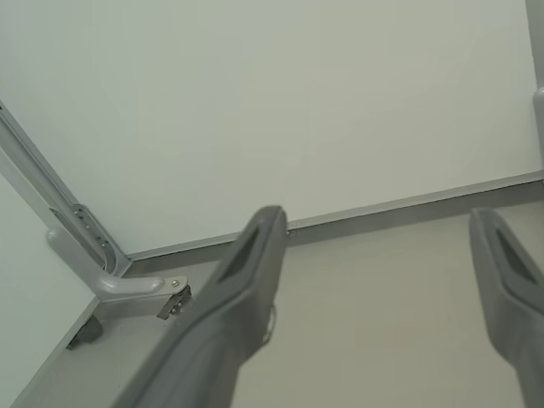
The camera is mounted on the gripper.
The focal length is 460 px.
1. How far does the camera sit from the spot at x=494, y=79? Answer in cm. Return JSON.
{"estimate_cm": 68.1}
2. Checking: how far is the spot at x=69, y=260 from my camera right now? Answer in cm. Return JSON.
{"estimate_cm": 100.6}
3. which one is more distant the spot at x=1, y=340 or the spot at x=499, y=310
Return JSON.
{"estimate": "spot at x=1, y=340"}
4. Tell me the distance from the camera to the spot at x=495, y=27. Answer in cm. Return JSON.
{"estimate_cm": 63.6}
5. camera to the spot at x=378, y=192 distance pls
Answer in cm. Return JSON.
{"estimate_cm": 86.9}
